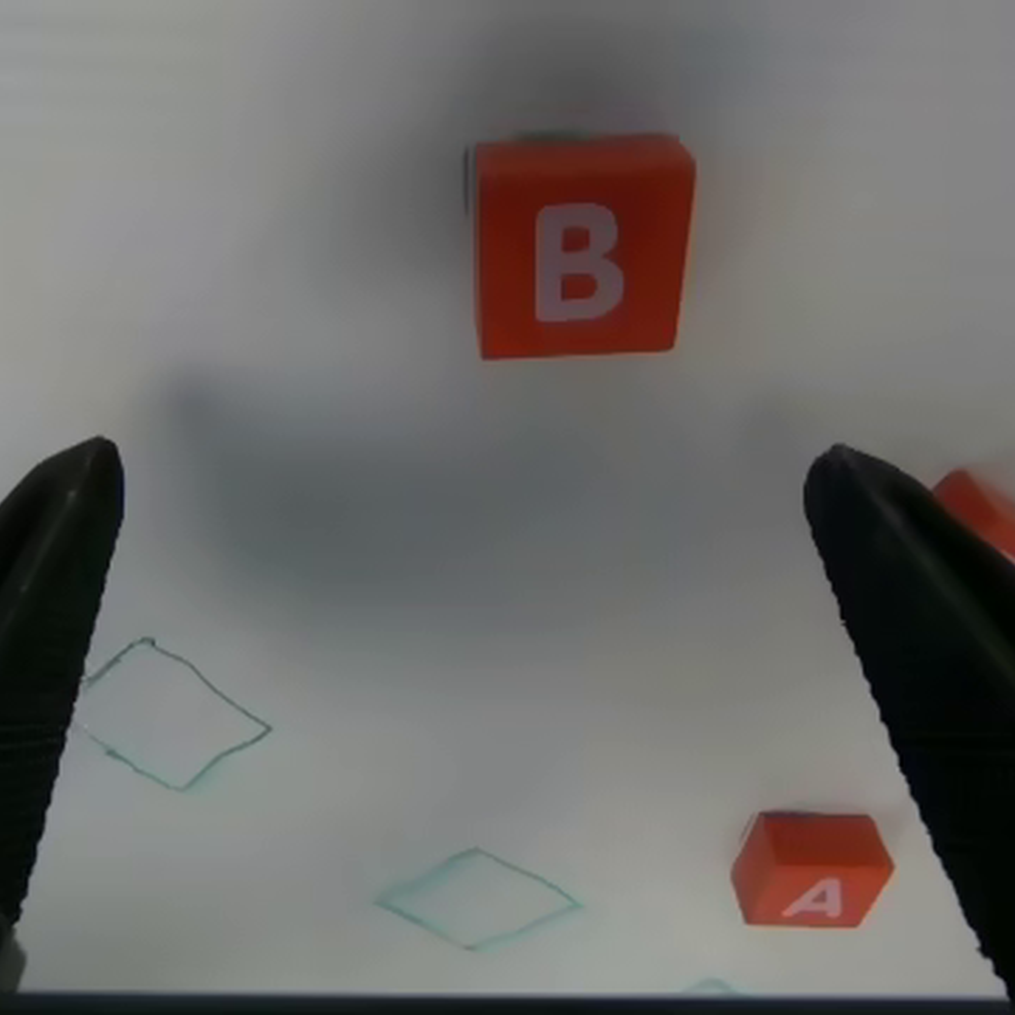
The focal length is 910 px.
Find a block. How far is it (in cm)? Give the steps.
Pixel: (582, 198)
Edges: (582, 140), (590, 355)
Size in the image = sqrt((590 - 582)^2 + (355 - 140)^2) = 215 px
Physical size: about 3.0 cm
Depth = focal length * physical size / size in the image = 910 * 3.0 / 215 = 12.7 cm
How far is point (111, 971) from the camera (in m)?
0.285
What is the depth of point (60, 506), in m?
0.111
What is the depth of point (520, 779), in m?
0.227
